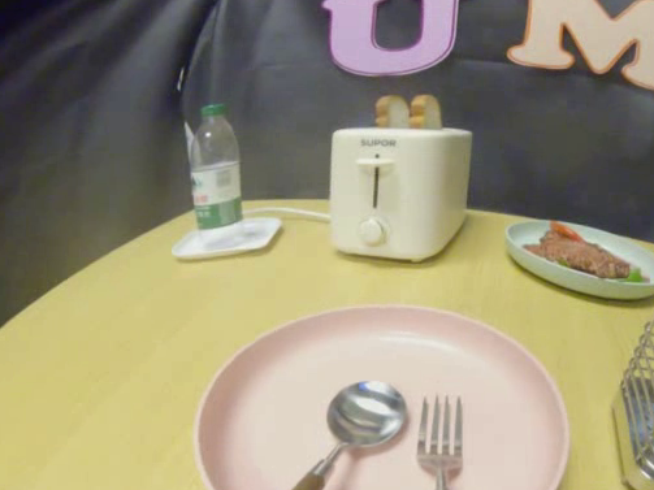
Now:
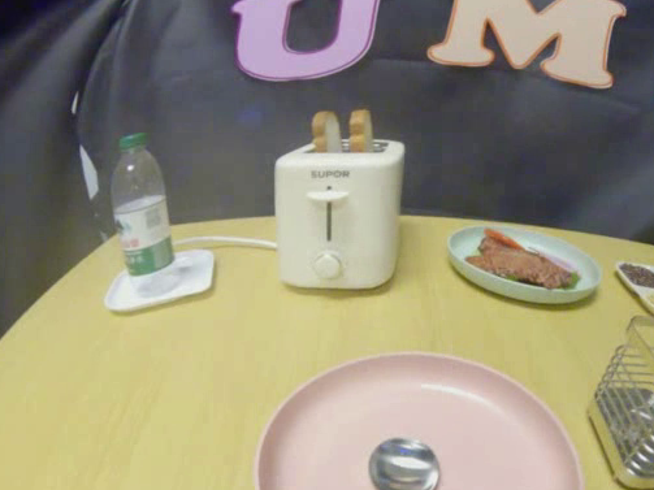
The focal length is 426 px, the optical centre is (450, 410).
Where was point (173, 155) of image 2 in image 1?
[269, 138]
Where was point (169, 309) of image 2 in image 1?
[225, 261]
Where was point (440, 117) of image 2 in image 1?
[523, 119]
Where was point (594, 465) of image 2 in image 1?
[604, 461]
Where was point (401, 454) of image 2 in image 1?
[366, 396]
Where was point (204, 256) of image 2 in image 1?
[272, 223]
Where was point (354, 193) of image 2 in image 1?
[401, 162]
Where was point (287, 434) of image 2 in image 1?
[266, 364]
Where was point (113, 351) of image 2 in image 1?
[161, 290]
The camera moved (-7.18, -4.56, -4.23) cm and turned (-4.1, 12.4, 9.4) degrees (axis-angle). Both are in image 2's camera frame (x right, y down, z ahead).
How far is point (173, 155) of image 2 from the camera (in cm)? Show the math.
In image 1: (269, 138)
Lens distortion: too large to triangulate
Depth by eye ~ 53.9 cm
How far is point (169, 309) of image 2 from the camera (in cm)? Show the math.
In image 1: (225, 261)
Lens distortion: too large to triangulate
Depth by eye ~ 38.0 cm
